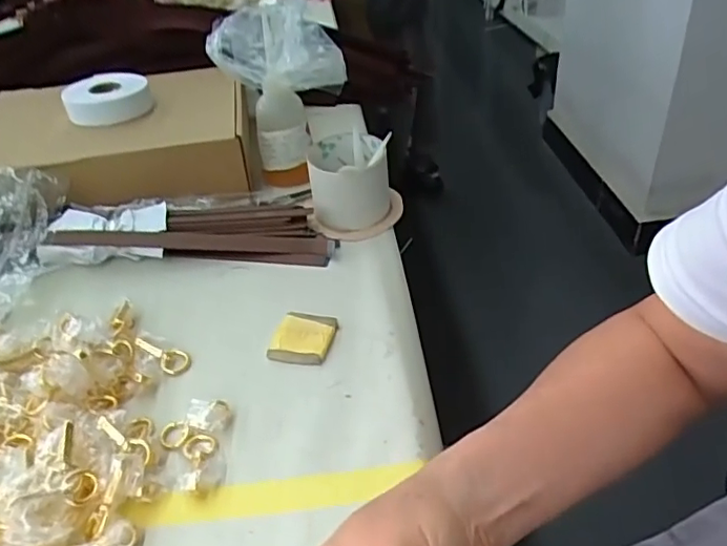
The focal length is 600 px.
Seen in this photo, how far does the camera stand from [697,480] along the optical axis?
0.52 metres

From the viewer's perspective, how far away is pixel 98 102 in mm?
696

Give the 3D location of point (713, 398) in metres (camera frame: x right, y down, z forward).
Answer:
(0.219, 0.078, 0.376)

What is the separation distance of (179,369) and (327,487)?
0.17 metres

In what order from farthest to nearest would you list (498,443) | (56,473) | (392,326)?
(392,326)
(56,473)
(498,443)

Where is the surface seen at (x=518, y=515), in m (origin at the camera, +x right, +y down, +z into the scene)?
(0.077, 0.121, 0.301)

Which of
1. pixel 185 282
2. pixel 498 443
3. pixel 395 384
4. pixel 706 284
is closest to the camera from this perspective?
pixel 706 284

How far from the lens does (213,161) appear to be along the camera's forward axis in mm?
628

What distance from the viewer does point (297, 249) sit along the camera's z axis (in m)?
0.59

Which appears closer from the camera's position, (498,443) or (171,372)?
(498,443)

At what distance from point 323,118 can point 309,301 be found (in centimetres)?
45.1

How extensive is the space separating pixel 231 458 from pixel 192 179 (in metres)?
0.34

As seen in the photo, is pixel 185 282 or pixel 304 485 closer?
pixel 304 485

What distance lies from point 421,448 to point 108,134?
53.3 cm

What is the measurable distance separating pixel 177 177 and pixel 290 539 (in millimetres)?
413

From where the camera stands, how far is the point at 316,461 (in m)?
0.40

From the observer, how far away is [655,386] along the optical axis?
0.35 meters

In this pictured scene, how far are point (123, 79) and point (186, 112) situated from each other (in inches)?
4.96

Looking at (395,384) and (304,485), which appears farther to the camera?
(395,384)

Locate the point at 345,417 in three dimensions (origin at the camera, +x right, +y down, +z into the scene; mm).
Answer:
(-13, 103, 431)

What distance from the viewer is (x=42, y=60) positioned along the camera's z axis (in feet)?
2.61

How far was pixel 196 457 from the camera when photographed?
1.334 ft

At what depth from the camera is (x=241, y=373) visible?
473 mm
